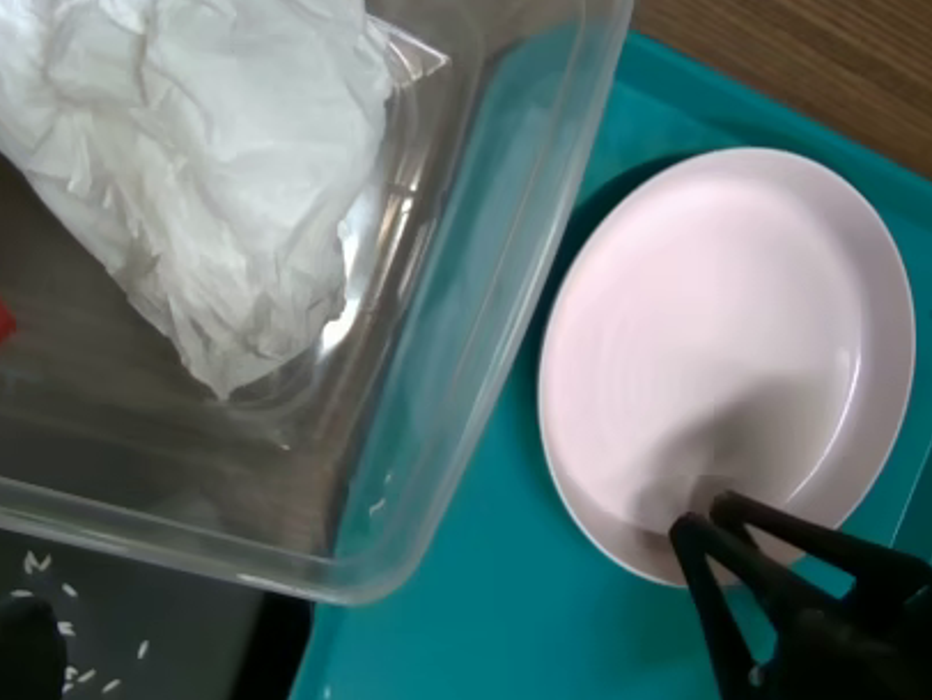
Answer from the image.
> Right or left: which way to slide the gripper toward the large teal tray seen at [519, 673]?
Right
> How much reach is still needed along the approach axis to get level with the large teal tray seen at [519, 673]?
6.6 inches
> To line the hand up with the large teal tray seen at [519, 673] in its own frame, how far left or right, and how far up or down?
Right: 1.7 inches; down: 7.6 inches
